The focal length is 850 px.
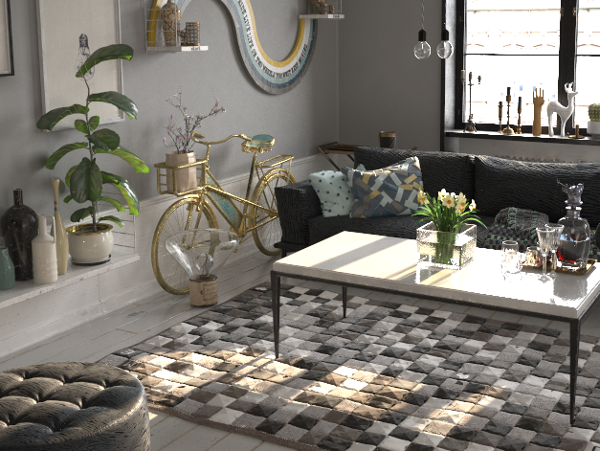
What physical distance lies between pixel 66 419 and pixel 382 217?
114 inches

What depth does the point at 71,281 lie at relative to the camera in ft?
14.1

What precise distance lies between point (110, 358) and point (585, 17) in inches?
1368

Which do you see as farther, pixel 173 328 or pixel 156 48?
pixel 156 48

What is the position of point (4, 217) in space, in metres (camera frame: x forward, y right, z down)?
(4.17, -1.43, -0.04)

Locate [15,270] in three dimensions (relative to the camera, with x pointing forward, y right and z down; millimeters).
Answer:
(4229, -1390, 216)

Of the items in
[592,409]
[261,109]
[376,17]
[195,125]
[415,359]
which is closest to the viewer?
[592,409]

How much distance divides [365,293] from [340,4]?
276 centimetres

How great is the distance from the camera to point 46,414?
2.91 metres

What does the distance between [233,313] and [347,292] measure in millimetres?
787

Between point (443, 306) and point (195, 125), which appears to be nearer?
point (443, 306)

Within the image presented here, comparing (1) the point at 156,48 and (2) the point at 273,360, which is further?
(1) the point at 156,48

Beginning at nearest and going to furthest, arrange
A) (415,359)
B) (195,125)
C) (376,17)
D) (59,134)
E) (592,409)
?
(592,409), (415,359), (59,134), (195,125), (376,17)

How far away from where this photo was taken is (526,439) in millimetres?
3342

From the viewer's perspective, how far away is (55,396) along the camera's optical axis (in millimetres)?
3057

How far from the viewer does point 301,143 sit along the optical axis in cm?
665

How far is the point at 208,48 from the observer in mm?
5503

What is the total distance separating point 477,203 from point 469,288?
6.26ft

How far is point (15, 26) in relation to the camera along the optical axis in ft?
13.7

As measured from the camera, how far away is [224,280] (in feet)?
18.2

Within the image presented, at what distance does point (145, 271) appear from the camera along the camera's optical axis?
524 centimetres

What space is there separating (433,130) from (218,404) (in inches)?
142

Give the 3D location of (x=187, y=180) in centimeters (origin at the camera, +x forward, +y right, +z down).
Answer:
(508, -67, -27)
